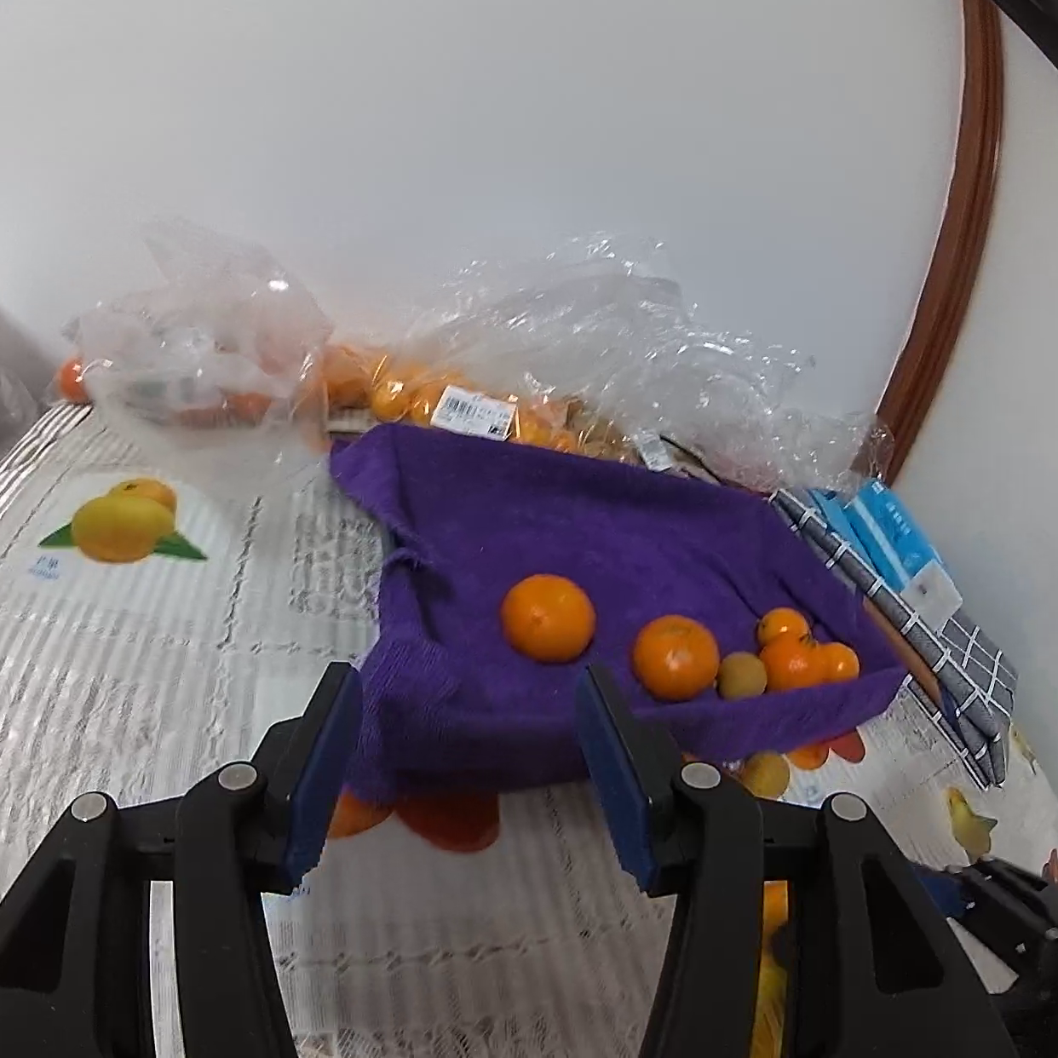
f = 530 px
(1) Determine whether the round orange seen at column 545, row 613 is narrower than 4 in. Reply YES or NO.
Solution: YES
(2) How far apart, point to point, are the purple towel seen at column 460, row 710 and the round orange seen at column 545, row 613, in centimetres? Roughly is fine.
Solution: About 7 cm.
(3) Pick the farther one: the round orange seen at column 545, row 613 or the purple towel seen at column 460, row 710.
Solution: The more distant is the round orange.
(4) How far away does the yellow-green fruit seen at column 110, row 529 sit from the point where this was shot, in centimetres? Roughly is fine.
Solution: It's 21 cm away.
